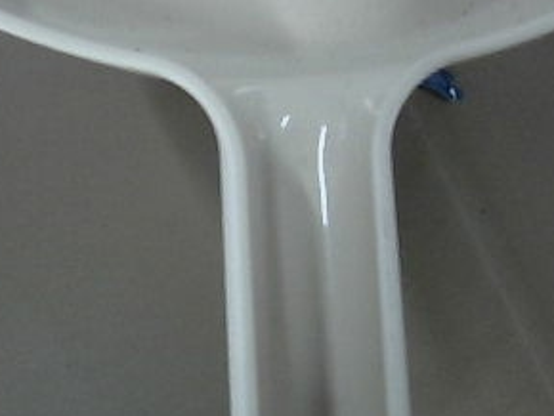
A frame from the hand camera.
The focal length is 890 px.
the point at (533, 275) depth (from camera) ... 12 in.
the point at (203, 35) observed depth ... 8 in.
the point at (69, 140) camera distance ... 11 in.
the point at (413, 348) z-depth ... 11 in.
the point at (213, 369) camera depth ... 11 in.
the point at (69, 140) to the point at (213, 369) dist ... 4 in.
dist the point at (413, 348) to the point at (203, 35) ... 5 in.
